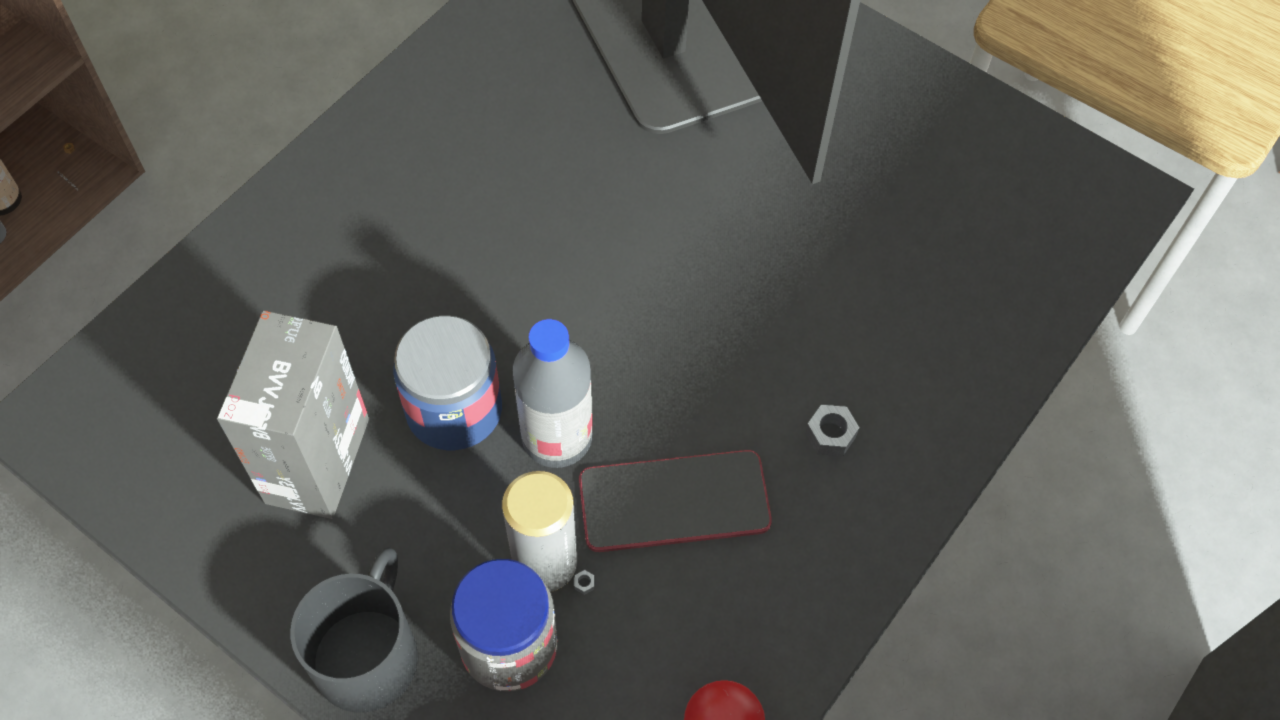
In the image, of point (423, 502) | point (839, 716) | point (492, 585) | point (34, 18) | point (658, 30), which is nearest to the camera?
point (492, 585)

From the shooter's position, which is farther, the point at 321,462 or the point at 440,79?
the point at 440,79

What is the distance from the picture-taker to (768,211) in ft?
4.38

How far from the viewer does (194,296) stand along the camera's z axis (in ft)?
4.19

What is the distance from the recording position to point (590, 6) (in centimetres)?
144.2

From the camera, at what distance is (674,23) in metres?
1.37

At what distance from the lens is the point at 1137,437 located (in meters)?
2.19

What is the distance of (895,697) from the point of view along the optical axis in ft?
6.51

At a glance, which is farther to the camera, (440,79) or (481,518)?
(440,79)

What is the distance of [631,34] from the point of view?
142.5 cm

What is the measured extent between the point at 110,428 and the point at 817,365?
62.6 cm

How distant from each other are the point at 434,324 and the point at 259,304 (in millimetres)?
217

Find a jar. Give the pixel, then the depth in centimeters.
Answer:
[448,382], 112.8 centimeters

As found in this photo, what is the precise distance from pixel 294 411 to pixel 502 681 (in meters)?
0.26

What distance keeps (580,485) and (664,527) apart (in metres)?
0.08

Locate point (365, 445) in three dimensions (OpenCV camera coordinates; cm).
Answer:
(-23.9, 7.4, 120.9)

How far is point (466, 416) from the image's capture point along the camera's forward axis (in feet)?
3.78

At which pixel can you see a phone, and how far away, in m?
[674, 501], 1.180 m

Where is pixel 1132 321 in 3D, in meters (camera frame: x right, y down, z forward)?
(0.795, -0.062, 2.242)
